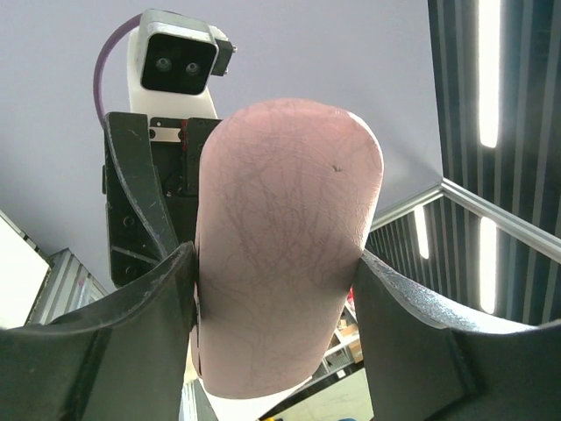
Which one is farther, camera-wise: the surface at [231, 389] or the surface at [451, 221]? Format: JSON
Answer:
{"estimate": "surface at [451, 221]"}
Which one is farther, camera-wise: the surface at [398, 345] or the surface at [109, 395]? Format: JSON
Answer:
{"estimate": "surface at [398, 345]"}
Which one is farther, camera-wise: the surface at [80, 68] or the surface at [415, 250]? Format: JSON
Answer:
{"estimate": "surface at [415, 250]"}
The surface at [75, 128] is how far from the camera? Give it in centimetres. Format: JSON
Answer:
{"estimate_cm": 62.3}
